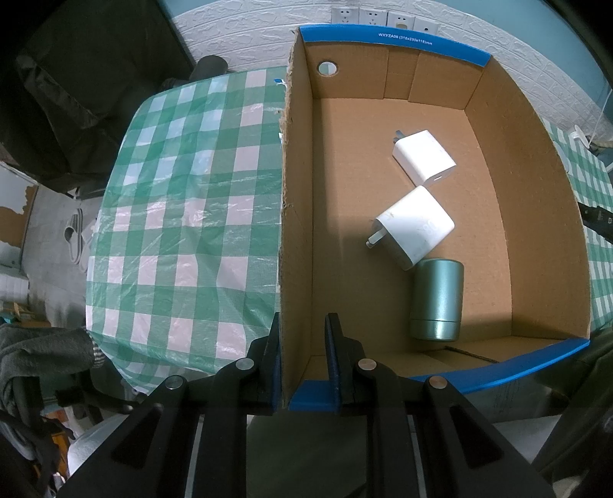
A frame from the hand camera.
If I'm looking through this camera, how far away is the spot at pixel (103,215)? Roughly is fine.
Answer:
Roughly 25 cm from the viewpoint.
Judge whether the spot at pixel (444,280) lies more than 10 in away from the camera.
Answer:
No
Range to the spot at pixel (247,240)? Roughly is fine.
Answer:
It's 22 cm away.
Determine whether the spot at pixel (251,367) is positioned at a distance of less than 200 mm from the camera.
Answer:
Yes
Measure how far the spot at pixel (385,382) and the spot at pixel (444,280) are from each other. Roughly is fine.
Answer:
13 cm or so.
